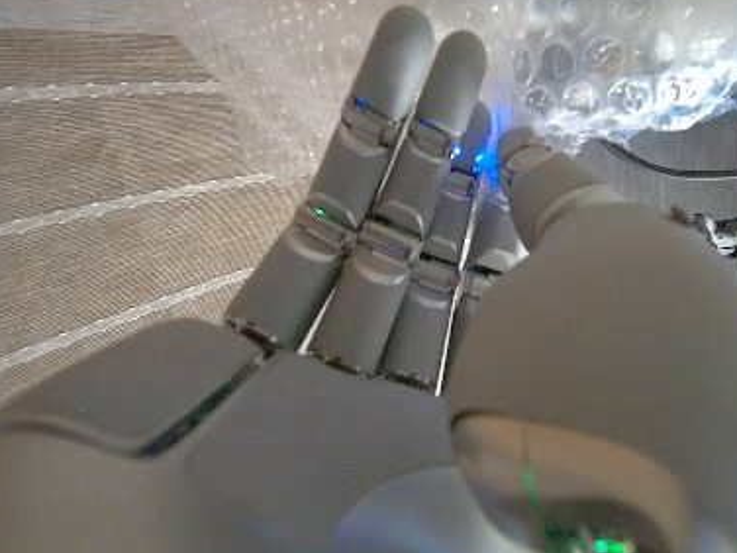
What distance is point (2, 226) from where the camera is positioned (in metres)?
0.488

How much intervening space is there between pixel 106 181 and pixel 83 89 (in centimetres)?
8.6

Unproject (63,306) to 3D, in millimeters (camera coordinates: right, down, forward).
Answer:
(-298, 29, 517)

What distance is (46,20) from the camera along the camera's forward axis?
1.640 ft

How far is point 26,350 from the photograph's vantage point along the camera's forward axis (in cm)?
50.1

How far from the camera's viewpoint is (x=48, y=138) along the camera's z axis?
0.504 meters

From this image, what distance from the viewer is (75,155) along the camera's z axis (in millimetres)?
516

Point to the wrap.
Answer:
(647, 28)

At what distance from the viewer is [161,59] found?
1.825ft

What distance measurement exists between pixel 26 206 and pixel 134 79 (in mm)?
162

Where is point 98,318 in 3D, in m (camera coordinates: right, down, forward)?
(-0.276, 0.042, 0.534)

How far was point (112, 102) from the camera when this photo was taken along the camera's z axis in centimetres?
53.2

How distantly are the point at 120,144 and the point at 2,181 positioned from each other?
0.332ft

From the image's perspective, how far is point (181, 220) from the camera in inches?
22.66
